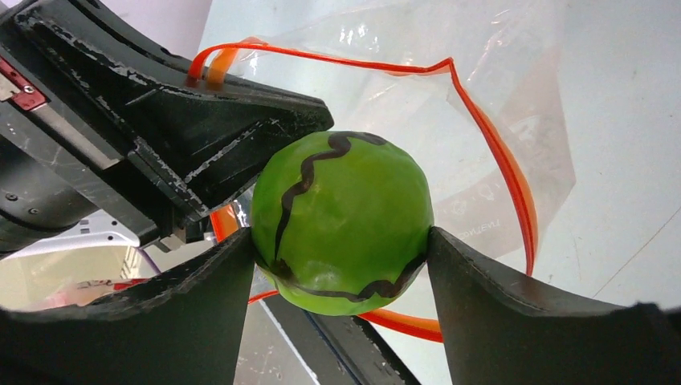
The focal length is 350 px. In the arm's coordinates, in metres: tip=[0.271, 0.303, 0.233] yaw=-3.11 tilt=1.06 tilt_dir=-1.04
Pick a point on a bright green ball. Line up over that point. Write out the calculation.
Bright green ball: at (341, 216)
Where the gripper would land: (342, 233)
Gap right in the picture ~ 0.019 m
Gap up in the picture ~ 0.009 m
Picture right, in the arm's axes = (cos(yaw), sin(yaw)) = (cos(-3.11), sin(-3.11)) = (-1.000, -0.032)
Picture up, in the arm's axes = (-sin(yaw), cos(yaw)) = (0.032, -1.000)
Move = gap right * picture right + gap up * picture up = 0.019 * (-1.000, -0.032) + 0.009 * (0.032, -1.000) = (-0.019, -0.010) m
New position = tip + move = (0.271, 0.303) + (-0.019, -0.010) = (0.252, 0.293) m
Length of the move = sqrt((-0.019)**2 + (-0.010)**2) = 0.021 m
Lined up before moving (within 0.02 m)? 0.021 >= 0.02, so no
